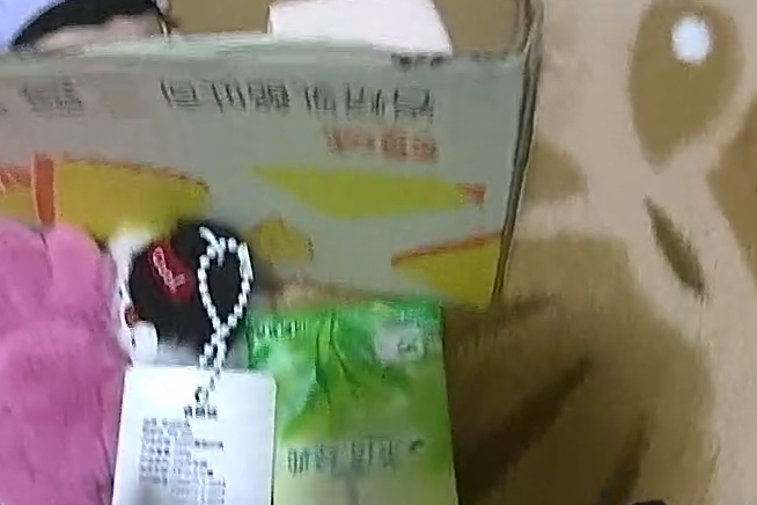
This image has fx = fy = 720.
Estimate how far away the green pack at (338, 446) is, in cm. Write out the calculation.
Actual span ≈ 4.4 cm
Edges: (275, 450), (451, 439)
Span in pixels = √((451 − 275)² + (450 − 439)²) = 176 px
Distance from the camera = focal length × actual span ÷ span in pixels = 720 × 4.4 ÷ 176 = 18.0 cm
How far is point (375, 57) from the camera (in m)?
0.12
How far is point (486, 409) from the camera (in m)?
0.20
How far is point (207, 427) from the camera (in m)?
0.18
